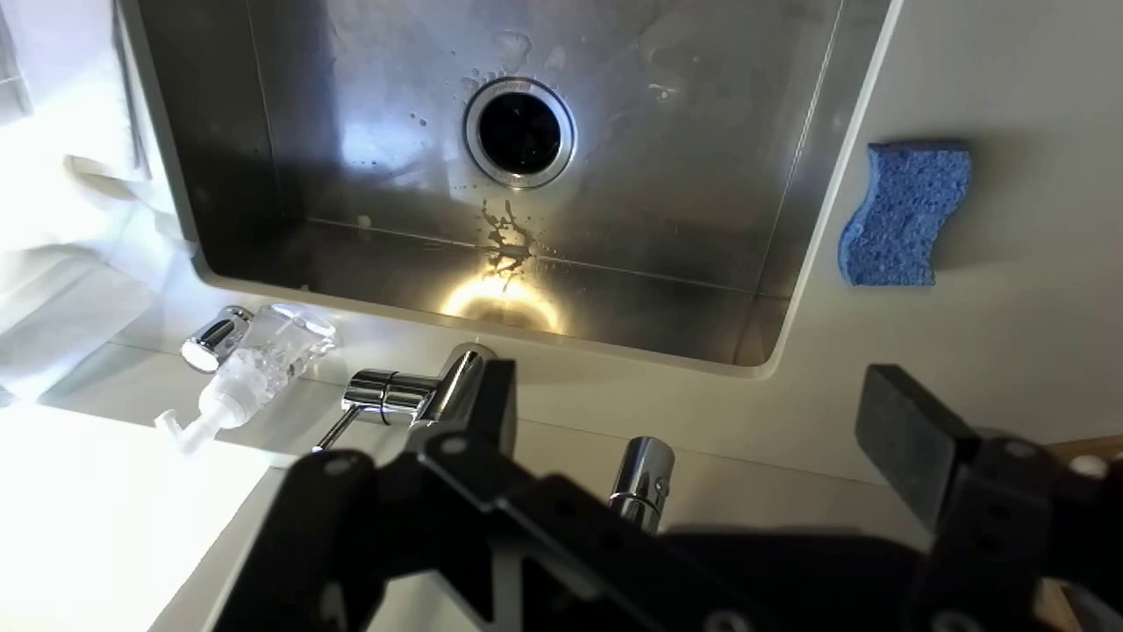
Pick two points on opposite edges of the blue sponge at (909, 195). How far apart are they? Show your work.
True size: about 10.8 cm
Endpoints: (882, 286), (926, 141)
Size in pixels = sqrt((926 - 882)^2 + (286 - 141)^2) = 152 px
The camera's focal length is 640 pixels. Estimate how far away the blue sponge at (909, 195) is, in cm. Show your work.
Depth = focal length * true size / size in pixels = 640 * 10.8 / 152 = 45.5 cm
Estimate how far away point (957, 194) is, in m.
0.45
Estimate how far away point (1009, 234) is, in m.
0.48
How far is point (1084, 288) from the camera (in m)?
0.49
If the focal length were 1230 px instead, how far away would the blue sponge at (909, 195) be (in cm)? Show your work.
Depth = focal length * true size / size in pixels = 1230 * 10.8 / 152 = 87.4 cm
